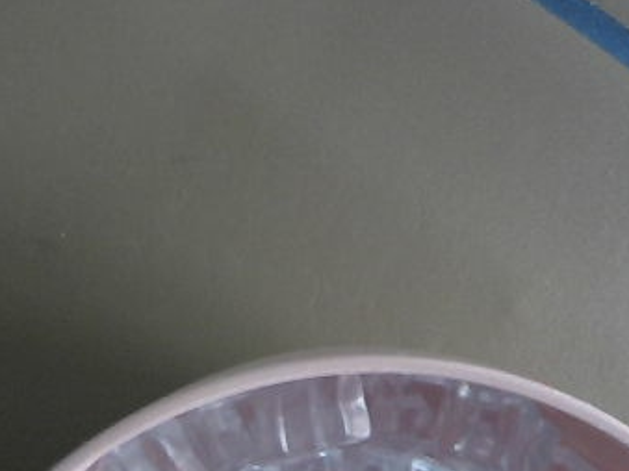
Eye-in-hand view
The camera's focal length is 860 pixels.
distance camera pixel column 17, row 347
0.277 m

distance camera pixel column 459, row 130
0.271 m

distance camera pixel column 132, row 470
0.220 m

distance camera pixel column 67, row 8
0.264 m

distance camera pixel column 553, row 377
0.281 m

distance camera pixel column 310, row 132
0.270 m

